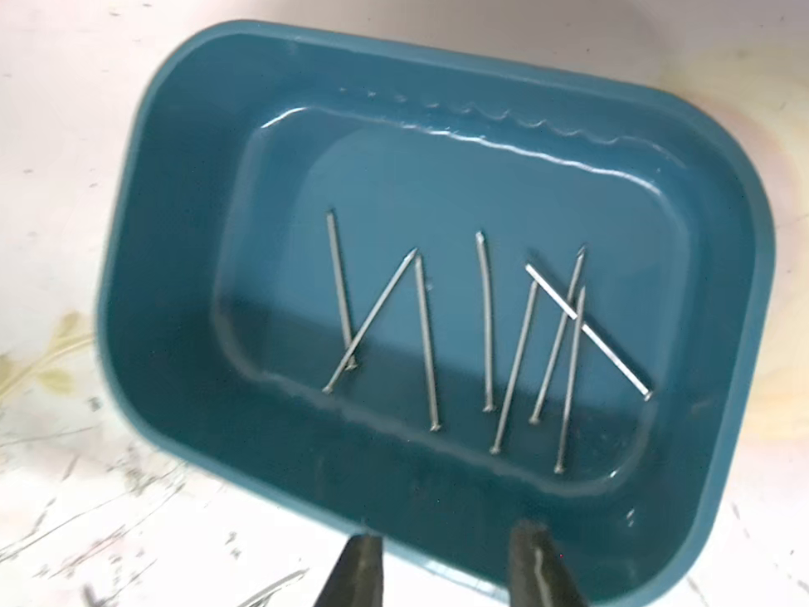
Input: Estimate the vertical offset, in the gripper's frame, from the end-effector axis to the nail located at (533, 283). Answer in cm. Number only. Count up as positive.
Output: -3.7
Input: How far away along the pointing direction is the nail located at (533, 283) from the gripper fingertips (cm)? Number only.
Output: 15.1
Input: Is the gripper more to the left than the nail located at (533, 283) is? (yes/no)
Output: Yes.
